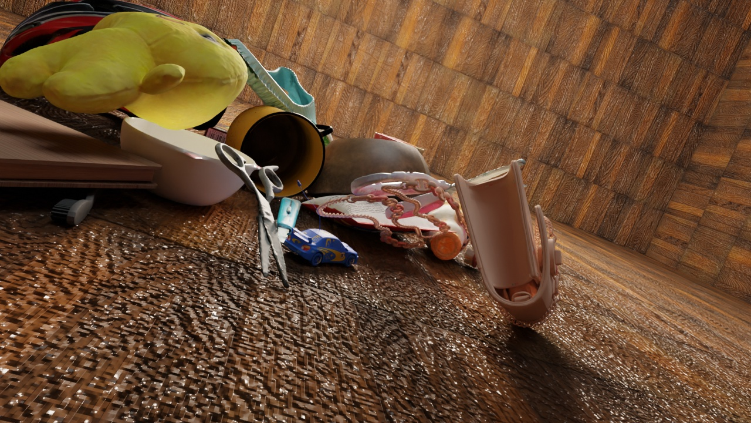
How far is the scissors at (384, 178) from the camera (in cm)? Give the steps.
Edges: (352, 183), (524, 165)
Real size across the line of sight ≈ 15.3 cm
Apparent size = sqrt((524 - 352)^2 + (183 - 165)^2) = 173 px
Focal length ≈ 540 px
Depth = focal length * real size / apparent size = 540 * 15.3 / 173 = 47.8 cm
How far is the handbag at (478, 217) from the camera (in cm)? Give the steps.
Edges: (327, 201), (544, 319)
Real size across the line of sight ≈ 22.2 cm
Apparent size = sqrt((544 - 327)^2 + (319 - 201)^2) = 247 px
Depth = focal length * real size / apparent size = 540 * 22.2 / 247 = 48.5 cm
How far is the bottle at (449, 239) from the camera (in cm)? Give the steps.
Edges: (447, 201), (447, 260)
Real size across the line of sight ≈ 7.3 cm
Apparent size = 260 - 201 = 59 px
Depth = focal length * real size / apparent size = 540 * 7.3 / 59 = 66.8 cm
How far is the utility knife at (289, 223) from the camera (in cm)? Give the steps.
Edges: (292, 198), (281, 242)
Real size across the line of sight ≈ 4.3 cm
Apparent size = sqrt((292 - 281)^2 + (242 - 198)^2) = 45 px
Depth = focal length * real size / apparent size = 540 * 4.3 / 45 = 51.6 cm
